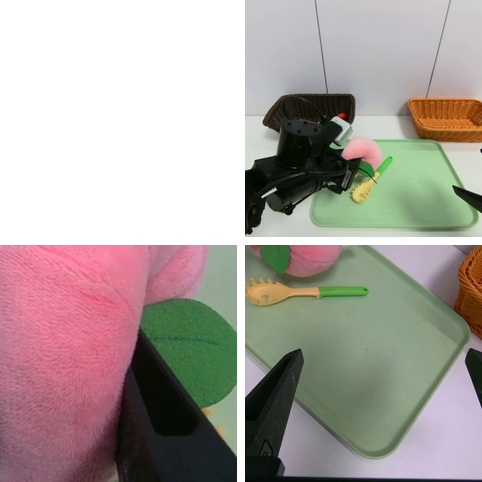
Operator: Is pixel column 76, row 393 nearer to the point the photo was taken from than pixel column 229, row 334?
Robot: yes
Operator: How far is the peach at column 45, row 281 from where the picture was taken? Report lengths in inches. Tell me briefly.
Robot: 3.2 in, roughly.
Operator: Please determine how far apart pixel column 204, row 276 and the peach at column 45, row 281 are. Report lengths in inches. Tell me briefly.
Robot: About 6.2 in.
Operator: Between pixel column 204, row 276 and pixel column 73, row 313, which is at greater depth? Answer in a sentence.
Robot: Pixel column 204, row 276 is the more distant one.
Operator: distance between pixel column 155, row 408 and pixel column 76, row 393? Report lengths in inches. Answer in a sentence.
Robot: It comes to 0.7 in.
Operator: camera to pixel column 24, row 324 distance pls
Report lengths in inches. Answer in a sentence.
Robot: The depth is 3.2 in.
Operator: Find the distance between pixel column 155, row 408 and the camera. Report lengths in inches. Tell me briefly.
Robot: 3.8 in from the camera.
